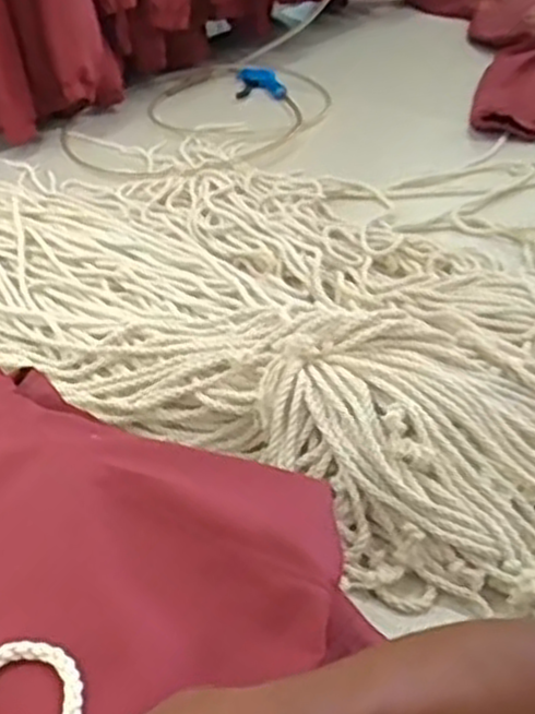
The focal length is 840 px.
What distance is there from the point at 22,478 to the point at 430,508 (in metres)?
0.290

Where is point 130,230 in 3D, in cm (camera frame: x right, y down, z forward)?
(-16.5, -14.9, 99.7)

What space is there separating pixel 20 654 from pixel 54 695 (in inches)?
1.11

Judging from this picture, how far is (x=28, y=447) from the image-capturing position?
480 mm

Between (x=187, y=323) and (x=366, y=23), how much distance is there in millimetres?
1384

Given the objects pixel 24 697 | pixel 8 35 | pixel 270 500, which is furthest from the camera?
pixel 8 35

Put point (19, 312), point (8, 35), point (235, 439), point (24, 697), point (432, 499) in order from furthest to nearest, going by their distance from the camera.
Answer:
point (8, 35)
point (19, 312)
point (235, 439)
point (432, 499)
point (24, 697)

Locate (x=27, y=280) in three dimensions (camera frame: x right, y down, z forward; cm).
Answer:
(-26.3, -8.3, 90.0)

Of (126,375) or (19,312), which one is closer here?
(126,375)

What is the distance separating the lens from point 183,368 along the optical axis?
0.737m

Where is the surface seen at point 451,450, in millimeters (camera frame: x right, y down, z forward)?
(132, 69, 628)

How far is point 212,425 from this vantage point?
71.1 centimetres

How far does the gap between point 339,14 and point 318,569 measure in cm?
177.4

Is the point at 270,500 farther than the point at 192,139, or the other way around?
the point at 192,139

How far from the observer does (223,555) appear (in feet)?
1.409

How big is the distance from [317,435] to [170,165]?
2.332 feet

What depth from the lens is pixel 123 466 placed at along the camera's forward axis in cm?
47.1

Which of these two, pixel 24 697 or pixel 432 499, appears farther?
pixel 432 499

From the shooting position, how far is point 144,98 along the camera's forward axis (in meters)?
1.477

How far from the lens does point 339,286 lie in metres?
0.900

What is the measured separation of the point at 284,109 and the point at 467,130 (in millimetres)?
298

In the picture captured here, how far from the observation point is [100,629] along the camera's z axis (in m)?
0.388

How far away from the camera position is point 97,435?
51.0 cm
